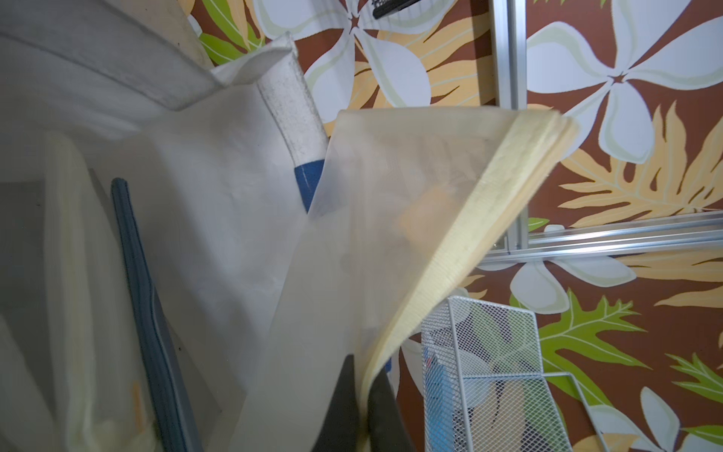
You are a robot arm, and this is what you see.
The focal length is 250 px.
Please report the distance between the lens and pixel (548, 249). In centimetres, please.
41.8
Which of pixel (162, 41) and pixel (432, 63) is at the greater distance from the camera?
pixel (432, 63)
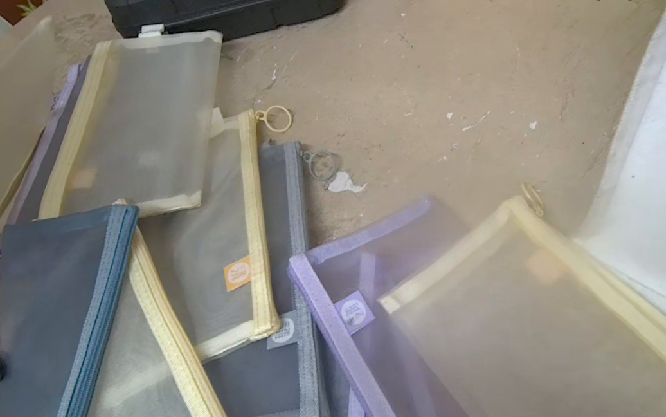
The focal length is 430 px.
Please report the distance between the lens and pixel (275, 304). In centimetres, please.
28.0
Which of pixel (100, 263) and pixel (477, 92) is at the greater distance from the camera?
pixel (477, 92)
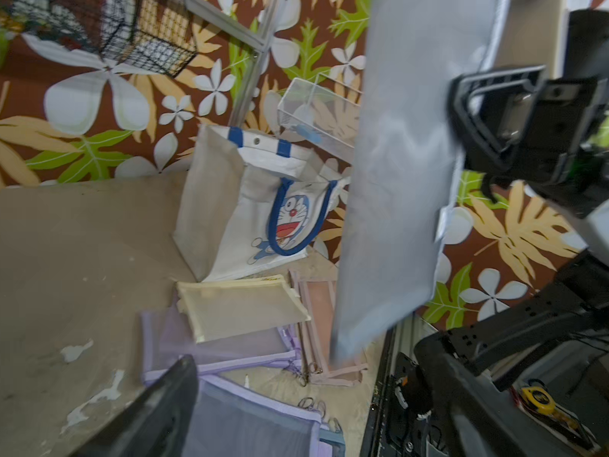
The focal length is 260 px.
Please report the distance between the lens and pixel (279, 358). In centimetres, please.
42.2
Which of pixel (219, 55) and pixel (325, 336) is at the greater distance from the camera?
pixel (219, 55)
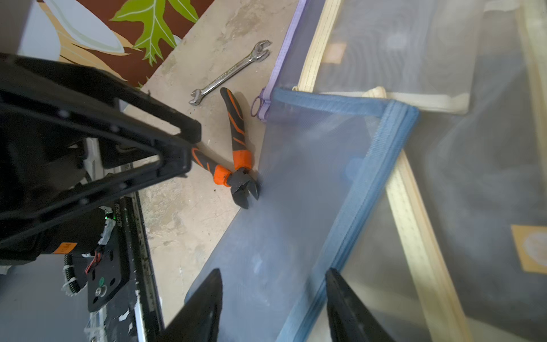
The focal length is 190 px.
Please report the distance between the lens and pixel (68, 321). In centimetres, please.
27.3
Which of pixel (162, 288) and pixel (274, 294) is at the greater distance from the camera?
pixel (162, 288)
